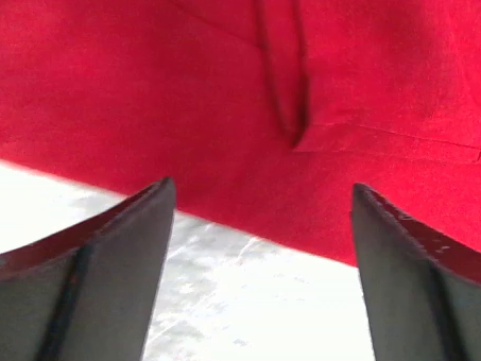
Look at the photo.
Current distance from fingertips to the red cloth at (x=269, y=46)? 64mm
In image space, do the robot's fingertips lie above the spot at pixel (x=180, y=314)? yes
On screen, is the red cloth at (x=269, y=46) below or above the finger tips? above
